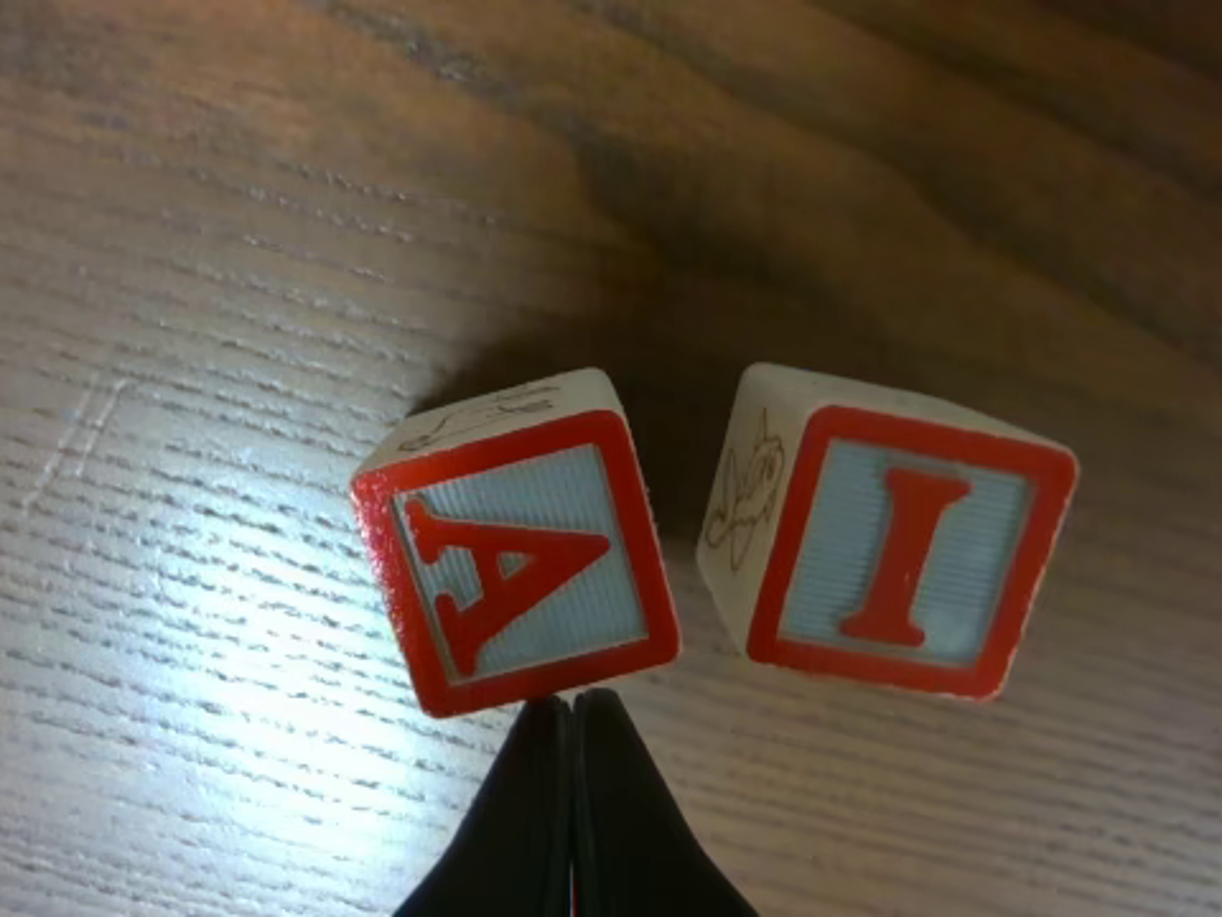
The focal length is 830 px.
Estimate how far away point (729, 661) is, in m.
0.122
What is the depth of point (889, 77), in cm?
10.3
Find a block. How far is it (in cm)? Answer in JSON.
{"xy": [887, 500], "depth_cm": 8.4}
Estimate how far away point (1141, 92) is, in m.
0.104
